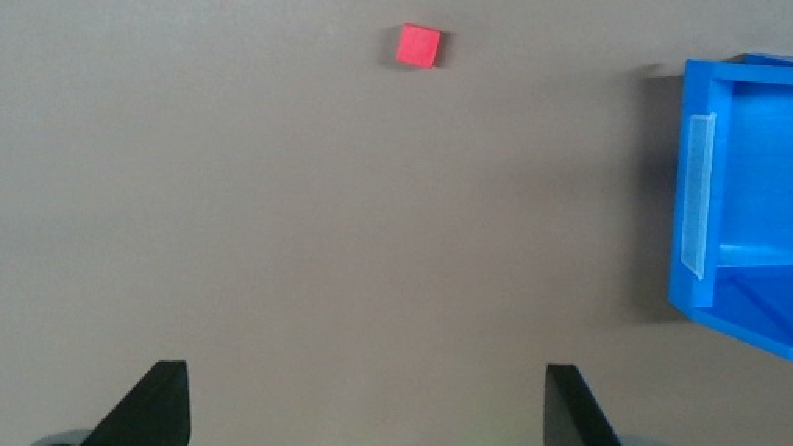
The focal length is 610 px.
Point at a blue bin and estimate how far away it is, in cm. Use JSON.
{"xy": [787, 198], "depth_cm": 59.1}
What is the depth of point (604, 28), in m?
0.56
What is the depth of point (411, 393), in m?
0.67
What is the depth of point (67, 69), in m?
0.60
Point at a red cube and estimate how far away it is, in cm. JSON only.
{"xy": [420, 42], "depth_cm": 55.2}
